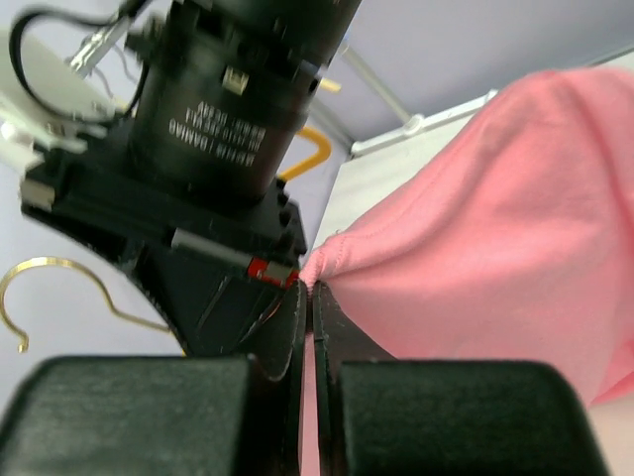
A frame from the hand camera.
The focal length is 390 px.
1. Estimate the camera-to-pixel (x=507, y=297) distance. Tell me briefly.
Roughly 0.181 m.
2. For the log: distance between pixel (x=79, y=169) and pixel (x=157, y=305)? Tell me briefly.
Around 0.069 m, point to point.
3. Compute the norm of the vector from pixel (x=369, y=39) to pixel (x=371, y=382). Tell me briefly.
They're about 0.840 m apart.
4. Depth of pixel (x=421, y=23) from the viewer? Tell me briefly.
The camera is 0.702 m from pixel (x=421, y=23).
